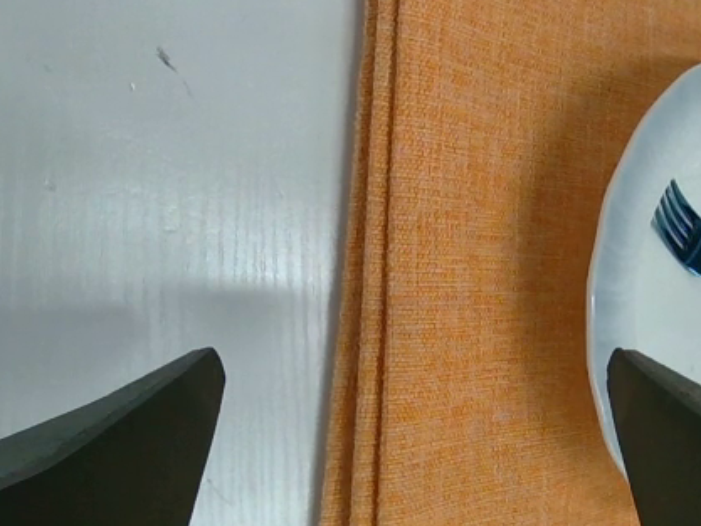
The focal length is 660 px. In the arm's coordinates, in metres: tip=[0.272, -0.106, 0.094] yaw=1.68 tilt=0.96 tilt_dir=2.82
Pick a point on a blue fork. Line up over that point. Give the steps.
Blue fork: at (693, 242)
Spot straight below the gripper: (293, 331)
Offset right in the picture ~ 0.178 m
Offset up in the picture ~ 0.030 m
Picture right, in the arm's axes = (cos(yaw), sin(yaw)) = (cos(1.68), sin(1.68)) = (-0.109, 0.994)
Picture up, in the arm's axes = (-sin(yaw), cos(yaw)) = (-0.994, -0.109)
Move = offset right * picture right + offset up * picture up = 0.178 * (-0.109, 0.994) + 0.030 * (-0.994, -0.109) = (-0.049, 0.174) m
Target = tip + move = (0.272, -0.106) + (-0.049, 0.174) = (0.223, 0.068) m
Length of the move = sqrt((-0.049)**2 + 0.174**2) = 0.181 m
Lined up before the move (within 0.02 m)? 0.181 >= 0.02, so no
